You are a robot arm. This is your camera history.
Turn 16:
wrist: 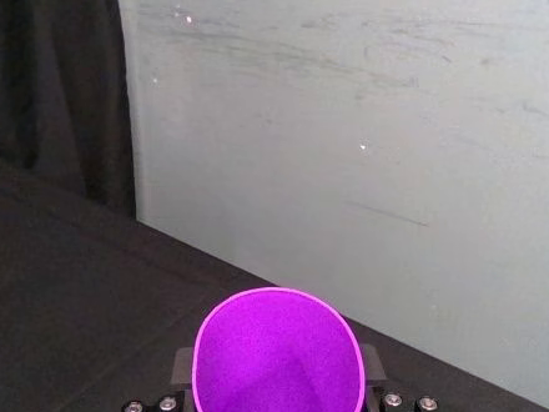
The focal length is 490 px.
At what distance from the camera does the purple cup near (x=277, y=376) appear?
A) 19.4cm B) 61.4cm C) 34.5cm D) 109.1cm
A
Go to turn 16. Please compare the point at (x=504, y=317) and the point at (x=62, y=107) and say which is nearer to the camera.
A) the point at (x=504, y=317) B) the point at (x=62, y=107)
A
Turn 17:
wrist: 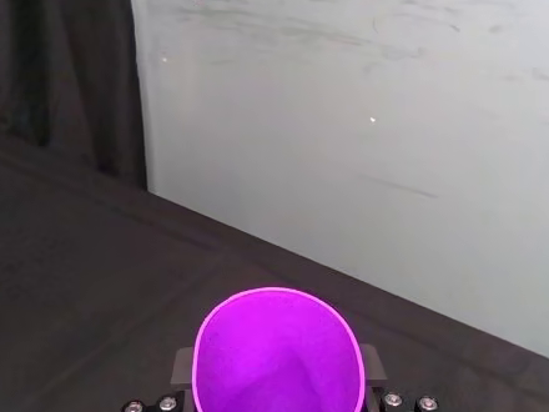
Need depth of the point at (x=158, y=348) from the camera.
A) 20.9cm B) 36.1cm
B
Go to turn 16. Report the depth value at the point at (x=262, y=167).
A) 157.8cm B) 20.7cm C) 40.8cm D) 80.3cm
D
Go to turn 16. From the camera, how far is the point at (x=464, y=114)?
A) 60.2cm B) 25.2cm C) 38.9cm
A
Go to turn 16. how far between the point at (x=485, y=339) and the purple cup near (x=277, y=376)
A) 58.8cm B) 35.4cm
A
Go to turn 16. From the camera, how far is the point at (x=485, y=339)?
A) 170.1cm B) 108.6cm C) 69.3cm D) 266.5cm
C
